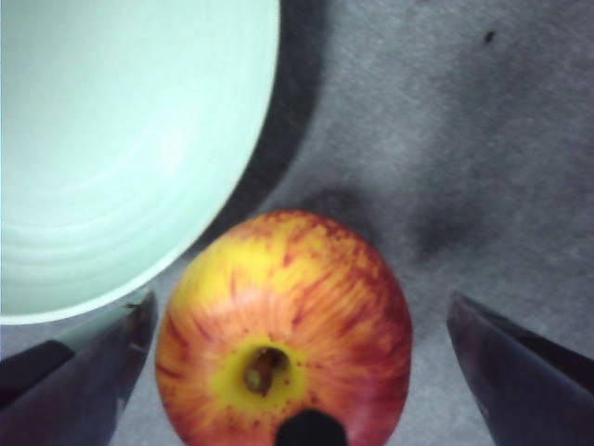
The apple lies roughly 3.9 cm from the fingertips.
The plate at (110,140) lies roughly 9.8 cm from the fingertips.
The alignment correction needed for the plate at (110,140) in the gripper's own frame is 7.5 cm left and 4.3 cm up.
